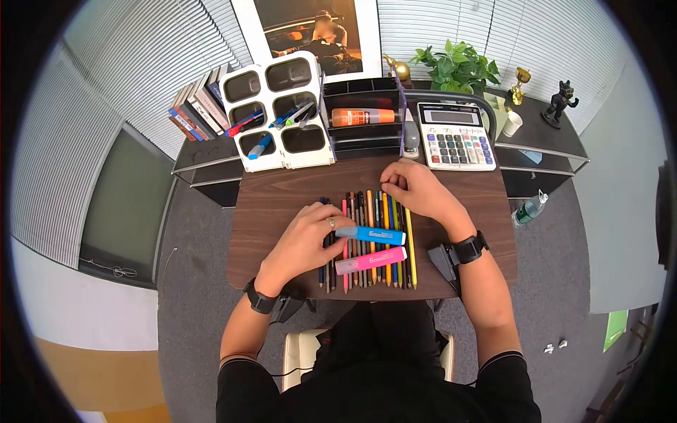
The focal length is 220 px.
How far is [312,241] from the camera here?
12.00 inches

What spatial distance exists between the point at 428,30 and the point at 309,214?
859 millimetres

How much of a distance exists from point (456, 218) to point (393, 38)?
0.744m

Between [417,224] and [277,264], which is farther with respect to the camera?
[417,224]

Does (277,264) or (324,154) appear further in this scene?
(324,154)

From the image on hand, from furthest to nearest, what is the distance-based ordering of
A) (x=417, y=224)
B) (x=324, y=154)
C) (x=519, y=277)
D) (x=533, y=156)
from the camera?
(x=519, y=277) → (x=533, y=156) → (x=324, y=154) → (x=417, y=224)

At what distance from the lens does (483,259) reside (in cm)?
26.5

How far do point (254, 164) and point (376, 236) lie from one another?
30.4 centimetres

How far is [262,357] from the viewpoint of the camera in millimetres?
932

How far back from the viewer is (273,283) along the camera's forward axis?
0.296 m

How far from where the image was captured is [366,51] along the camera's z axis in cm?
65.1

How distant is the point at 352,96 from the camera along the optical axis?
0.346 meters

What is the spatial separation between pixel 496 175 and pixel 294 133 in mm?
455

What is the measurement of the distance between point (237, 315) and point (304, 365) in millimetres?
436

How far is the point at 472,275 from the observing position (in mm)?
273

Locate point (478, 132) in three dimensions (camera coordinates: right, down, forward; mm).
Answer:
(297, -180, 384)

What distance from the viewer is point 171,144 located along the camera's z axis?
4.271 ft

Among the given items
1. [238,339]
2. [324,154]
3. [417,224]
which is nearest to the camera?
[238,339]

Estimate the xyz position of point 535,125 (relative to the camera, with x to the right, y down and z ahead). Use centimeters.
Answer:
(89.9, -41.5, 63.7)

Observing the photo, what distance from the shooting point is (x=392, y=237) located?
1.158 feet

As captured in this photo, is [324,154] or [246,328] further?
[324,154]

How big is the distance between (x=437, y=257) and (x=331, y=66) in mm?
804

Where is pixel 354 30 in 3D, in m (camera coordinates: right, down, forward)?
(0.041, -0.669, 0.577)
